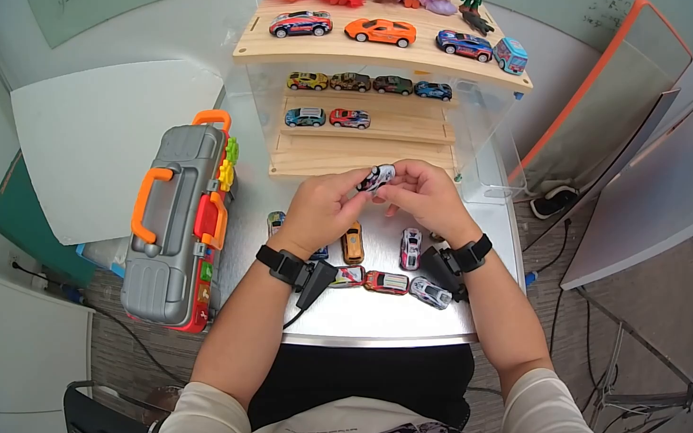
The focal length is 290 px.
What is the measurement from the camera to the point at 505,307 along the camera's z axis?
33.6 centimetres

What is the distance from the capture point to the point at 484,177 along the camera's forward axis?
0.505m

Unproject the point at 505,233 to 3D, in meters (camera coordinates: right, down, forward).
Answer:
(0.281, 0.031, 0.462)

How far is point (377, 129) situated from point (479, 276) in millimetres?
281

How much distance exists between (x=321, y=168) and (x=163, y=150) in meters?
0.250

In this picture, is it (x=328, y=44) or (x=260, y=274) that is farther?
(x=260, y=274)

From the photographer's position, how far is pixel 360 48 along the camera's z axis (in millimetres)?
255

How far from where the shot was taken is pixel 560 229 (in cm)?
129.7

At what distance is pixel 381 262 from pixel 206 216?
0.253 metres

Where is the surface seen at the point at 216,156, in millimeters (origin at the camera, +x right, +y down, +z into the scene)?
(-172, -79, 351)

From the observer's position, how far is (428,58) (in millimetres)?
257

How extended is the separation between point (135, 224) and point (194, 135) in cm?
14.3

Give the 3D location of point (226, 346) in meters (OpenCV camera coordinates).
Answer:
(-0.144, 0.153, 0.299)

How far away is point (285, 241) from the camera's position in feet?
1.175

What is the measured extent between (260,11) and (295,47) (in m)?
0.104

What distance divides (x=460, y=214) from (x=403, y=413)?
0.285m

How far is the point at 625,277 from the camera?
1.208 m

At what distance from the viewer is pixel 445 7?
29.2cm

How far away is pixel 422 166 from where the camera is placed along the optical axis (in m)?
0.370
